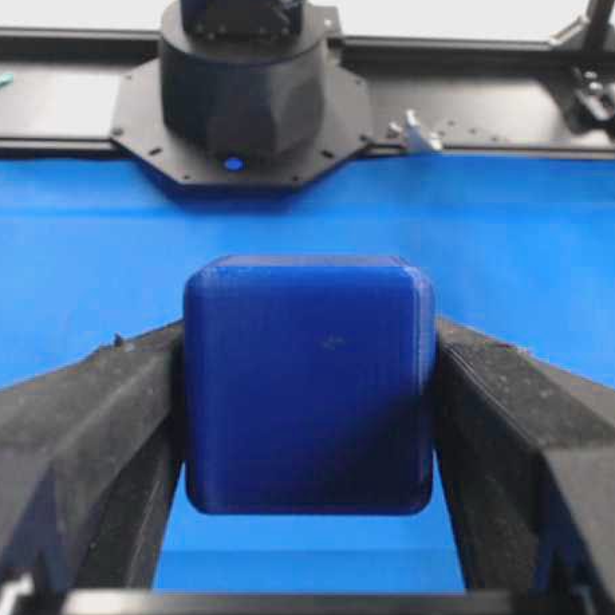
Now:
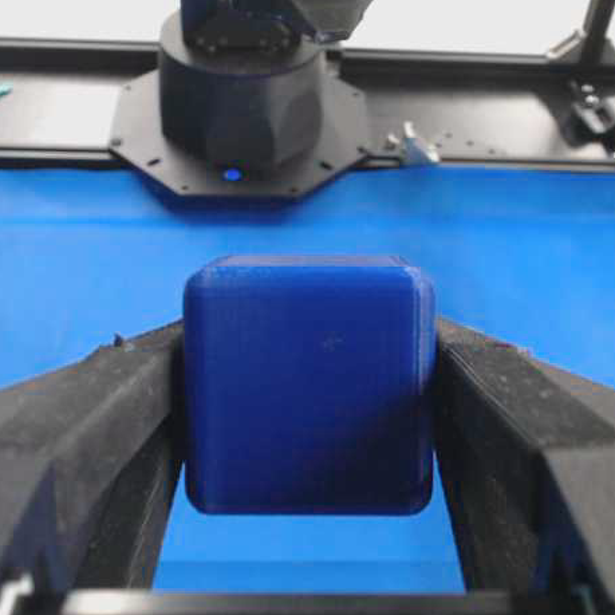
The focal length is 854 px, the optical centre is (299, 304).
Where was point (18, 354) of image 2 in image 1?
[19, 345]
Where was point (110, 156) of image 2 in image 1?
[111, 145]
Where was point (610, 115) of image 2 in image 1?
[613, 102]
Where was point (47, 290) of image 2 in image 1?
[48, 280]
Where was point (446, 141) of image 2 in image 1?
[449, 129]
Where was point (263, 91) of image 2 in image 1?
[263, 80]
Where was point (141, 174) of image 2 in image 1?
[142, 164]
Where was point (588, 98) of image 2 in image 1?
[592, 85]
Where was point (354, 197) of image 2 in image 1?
[356, 186]
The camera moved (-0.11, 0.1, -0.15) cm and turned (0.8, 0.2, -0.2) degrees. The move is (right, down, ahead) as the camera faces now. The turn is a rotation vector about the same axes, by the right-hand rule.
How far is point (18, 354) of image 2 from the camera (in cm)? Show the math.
In image 1: (19, 345)
Lens distortion: small
With the camera's turn undone = (19, 345) rotated by (-0.8, -0.2, 0.2) degrees = (15, 356)
Parallax in x = 15 - 18 = -3 px, too small to triangulate
Depth by eye ~ 51.6 cm
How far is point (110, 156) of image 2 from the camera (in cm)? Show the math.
In image 1: (111, 145)
Lens distortion: small
With the camera's turn undone = (111, 145) rotated by (-0.8, -0.2, 0.2) degrees = (109, 157)
Parallax in x = 109 - 110 = -1 px, too small to triangulate
Depth by eye ~ 63.2 cm
